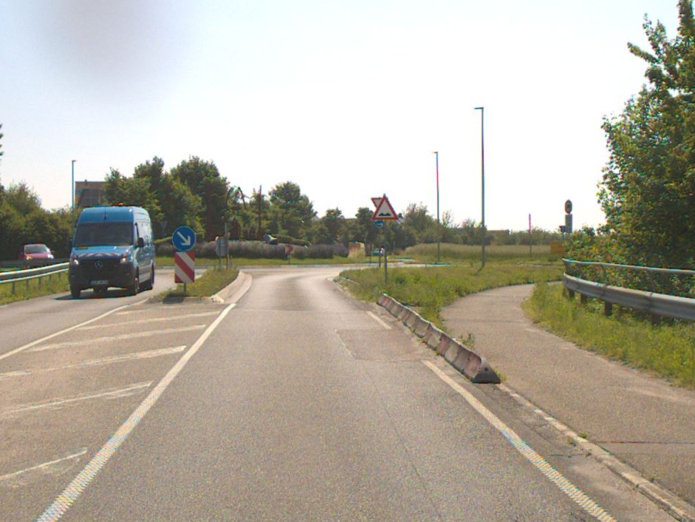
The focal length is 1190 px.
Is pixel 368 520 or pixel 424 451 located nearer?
pixel 368 520

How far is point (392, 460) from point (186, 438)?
1762 mm

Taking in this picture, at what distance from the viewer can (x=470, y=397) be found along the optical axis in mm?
11833

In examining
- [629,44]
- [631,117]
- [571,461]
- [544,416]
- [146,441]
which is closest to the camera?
[571,461]

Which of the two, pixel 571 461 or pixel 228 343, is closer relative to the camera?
pixel 571 461

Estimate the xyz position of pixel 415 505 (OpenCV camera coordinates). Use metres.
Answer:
(0.40, 1.39, 7.13)

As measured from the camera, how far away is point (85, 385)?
41.4 ft

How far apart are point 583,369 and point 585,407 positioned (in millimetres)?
3694

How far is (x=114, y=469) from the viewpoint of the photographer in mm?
8039

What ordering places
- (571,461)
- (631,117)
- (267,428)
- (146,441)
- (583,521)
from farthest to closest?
(631,117) → (267,428) → (146,441) → (571,461) → (583,521)

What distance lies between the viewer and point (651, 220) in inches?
928

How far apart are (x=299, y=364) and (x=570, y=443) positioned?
608 cm

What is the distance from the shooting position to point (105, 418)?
10.3m

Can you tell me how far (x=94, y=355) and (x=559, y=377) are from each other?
6.21m

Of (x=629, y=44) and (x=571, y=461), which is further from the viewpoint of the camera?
(x=629, y=44)

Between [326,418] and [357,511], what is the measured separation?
344cm

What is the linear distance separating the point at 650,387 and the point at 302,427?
15.9 ft

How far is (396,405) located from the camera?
449 inches

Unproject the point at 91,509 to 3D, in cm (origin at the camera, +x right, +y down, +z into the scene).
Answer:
(-147, 135, 681)

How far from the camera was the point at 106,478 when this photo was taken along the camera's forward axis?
7.68m

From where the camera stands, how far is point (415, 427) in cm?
1005

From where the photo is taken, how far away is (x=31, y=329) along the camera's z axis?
21.4 metres

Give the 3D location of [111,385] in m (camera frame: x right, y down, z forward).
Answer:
(-2.50, 1.25, 12.54)
